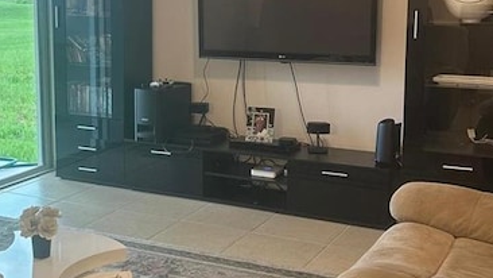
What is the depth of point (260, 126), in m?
5.289
